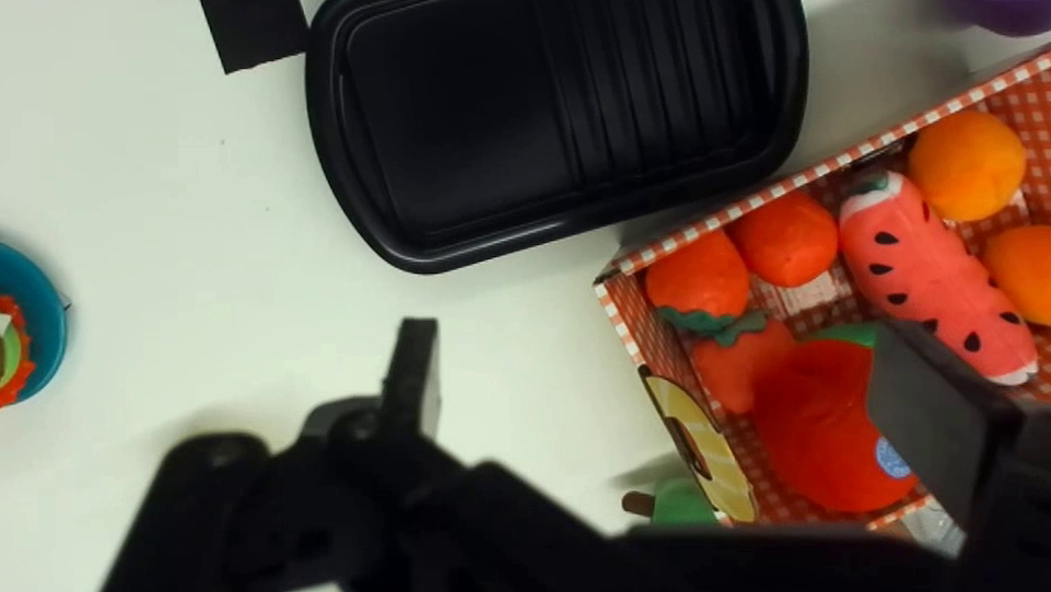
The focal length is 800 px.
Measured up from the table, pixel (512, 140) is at 0.0 cm.
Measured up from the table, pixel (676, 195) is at 2.2 cm.
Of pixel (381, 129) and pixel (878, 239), pixel (878, 239) is higher.
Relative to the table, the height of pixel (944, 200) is 4.5 cm.
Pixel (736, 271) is 4.5 cm above the table.
